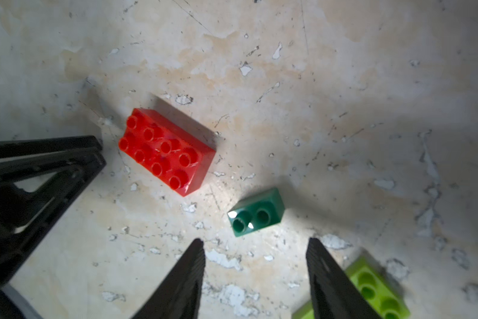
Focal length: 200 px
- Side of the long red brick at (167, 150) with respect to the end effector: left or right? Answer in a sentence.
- From the hand's current position, the long red brick at (167, 150) is to the left.
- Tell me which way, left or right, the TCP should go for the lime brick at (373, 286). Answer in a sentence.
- For alignment with the lime brick at (373, 286), the direction of travel is right.
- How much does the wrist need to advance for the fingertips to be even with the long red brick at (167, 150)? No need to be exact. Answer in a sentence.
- Only counting the approach direction, the long red brick at (167, 150) is forward of the fingertip plane by 5 cm.
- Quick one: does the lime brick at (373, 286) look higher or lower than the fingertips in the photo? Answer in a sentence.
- In the photo, the lime brick at (373, 286) appears lower than the fingertips.
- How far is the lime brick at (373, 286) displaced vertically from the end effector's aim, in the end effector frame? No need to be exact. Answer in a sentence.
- In gripper coordinates, the vertical delta from the gripper's pointing axis to the lime brick at (373, 286) is 3 cm down.
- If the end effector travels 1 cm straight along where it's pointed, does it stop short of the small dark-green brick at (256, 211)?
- yes
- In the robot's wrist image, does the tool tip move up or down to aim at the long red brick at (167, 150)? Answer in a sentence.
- In the camera picture, the jaws need to travel toward the long red brick at (167, 150) by going up.
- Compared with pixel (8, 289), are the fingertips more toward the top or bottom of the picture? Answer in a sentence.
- The fingertips are closer to the top edge than pixel (8, 289).
